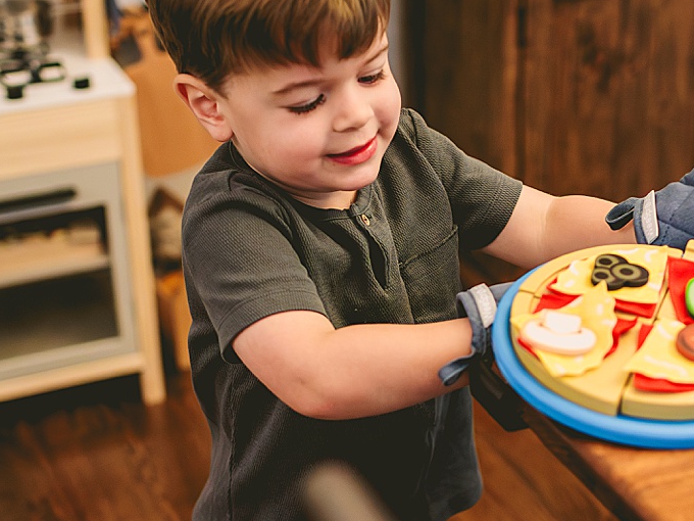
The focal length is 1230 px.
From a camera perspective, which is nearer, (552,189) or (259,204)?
(259,204)

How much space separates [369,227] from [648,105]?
74.7 inches

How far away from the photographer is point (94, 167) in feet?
7.73

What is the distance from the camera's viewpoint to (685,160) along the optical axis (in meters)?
2.81

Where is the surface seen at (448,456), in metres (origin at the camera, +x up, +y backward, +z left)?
(-0.19, -1.15, -0.10)

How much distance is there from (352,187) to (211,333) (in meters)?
0.19

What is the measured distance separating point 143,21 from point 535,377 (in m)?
2.01

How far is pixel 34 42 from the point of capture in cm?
252

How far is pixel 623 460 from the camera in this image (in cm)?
69

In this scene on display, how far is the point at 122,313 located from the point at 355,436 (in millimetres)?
1552

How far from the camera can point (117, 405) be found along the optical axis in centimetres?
258

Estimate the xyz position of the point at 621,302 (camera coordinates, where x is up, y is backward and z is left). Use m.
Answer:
(-0.03, -0.77, -0.17)

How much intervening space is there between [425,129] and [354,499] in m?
0.60

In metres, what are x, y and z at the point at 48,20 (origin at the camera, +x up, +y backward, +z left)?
(0.50, -2.61, 0.62)

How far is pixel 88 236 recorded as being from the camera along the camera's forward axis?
249 centimetres

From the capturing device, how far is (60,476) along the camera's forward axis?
233cm

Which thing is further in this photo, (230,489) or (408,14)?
(408,14)

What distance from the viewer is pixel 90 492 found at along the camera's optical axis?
2276 millimetres

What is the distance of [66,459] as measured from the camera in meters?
2.39

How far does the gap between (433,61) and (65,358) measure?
112cm

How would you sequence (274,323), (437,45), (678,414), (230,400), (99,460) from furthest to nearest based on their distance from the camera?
1. (437,45)
2. (99,460)
3. (230,400)
4. (274,323)
5. (678,414)

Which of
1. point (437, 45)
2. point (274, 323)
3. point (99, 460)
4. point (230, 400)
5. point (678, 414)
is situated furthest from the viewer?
point (437, 45)
